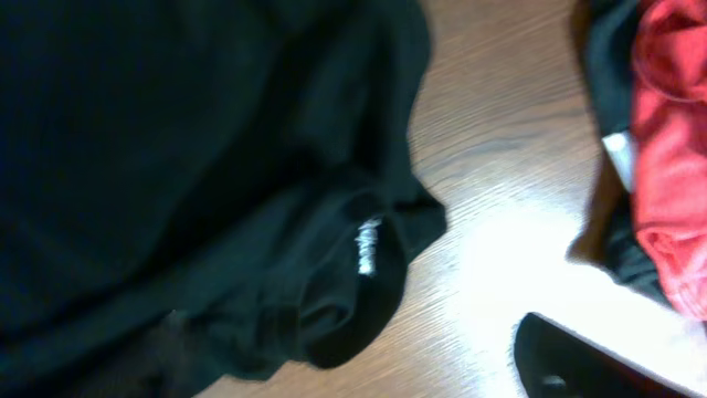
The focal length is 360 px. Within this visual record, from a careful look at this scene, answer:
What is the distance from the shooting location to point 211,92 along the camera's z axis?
21.1cm

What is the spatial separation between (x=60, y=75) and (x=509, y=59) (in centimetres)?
27.1

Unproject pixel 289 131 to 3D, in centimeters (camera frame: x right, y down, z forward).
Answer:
(-3.6, -4.0, 21.5)

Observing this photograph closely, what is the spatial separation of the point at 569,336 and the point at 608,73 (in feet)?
0.767

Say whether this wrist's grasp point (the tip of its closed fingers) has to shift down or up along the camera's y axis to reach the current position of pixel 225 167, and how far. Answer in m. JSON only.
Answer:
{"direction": "up", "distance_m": 0.054}

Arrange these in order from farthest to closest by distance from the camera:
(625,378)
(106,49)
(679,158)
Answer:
1. (679,158)
2. (106,49)
3. (625,378)

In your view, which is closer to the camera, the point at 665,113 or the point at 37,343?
the point at 37,343

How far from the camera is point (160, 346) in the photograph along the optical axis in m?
0.081

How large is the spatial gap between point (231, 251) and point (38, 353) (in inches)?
5.09

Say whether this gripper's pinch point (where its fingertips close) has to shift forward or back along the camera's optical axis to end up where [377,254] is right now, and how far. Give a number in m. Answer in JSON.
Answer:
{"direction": "forward", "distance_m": 0.131}

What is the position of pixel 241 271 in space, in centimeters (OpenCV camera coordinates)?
(-6.4, 4.3, 21.0)

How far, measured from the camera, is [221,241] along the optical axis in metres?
0.209

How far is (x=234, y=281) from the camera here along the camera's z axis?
21.2 centimetres

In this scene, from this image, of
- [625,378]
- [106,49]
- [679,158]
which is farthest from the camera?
[679,158]

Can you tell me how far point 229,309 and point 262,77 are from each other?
141 mm

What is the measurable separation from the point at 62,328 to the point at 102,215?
0.070 meters

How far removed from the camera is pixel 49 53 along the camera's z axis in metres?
0.197

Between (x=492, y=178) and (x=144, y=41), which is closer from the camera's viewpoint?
(x=144, y=41)

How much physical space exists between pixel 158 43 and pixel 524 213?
256mm

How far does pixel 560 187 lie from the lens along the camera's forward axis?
25.0cm

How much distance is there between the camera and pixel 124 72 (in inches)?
8.06

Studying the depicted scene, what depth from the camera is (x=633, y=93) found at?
240 millimetres

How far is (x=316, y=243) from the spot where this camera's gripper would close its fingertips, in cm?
11.7

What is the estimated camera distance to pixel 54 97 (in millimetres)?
201

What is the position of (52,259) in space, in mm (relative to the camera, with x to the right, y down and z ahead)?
(-176, 36, 210)

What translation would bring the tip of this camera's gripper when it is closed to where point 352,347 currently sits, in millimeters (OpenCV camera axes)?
(2, 65, 145)
